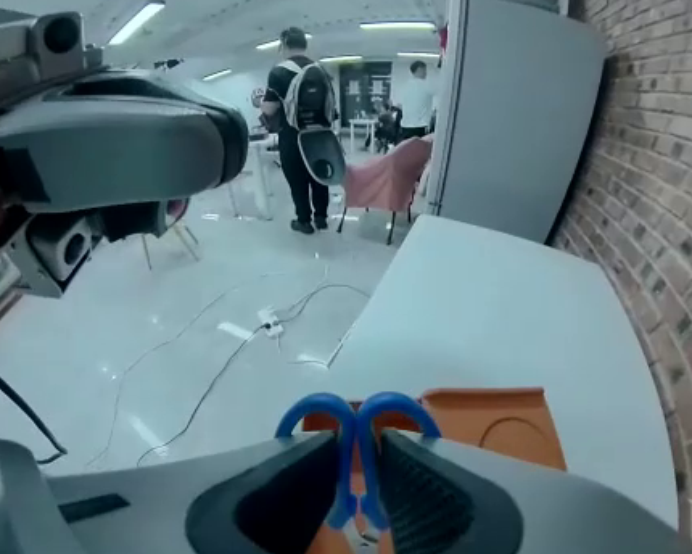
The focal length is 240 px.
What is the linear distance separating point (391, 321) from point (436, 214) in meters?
0.797

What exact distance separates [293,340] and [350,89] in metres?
5.476

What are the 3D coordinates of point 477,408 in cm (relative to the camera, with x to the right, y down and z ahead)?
(13.3, 13.0, 20.3)

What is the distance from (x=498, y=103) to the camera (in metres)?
0.701

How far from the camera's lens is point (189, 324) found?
4.439 ft

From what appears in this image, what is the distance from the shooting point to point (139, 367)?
42.85 inches

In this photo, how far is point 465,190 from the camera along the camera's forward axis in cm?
93.2

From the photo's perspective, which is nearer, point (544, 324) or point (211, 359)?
point (544, 324)

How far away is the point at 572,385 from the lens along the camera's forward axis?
276 mm

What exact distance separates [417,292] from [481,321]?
13.3 cm

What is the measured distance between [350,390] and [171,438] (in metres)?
1.102

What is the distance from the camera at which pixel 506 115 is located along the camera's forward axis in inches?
27.97

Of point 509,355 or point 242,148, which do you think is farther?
point 509,355

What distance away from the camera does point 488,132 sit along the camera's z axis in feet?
2.539

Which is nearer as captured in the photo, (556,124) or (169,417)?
(556,124)

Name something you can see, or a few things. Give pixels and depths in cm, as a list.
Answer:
- scissors [358,422]: 9.7 cm
- container [494,425]: 18.6 cm

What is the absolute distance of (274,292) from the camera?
158.9 cm

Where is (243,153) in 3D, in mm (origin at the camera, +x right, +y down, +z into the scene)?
(-35, -42, 77)
